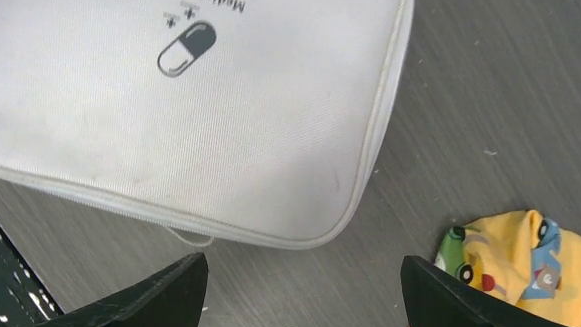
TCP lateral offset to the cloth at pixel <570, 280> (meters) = right: 0.248
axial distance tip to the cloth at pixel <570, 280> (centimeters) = 10.5
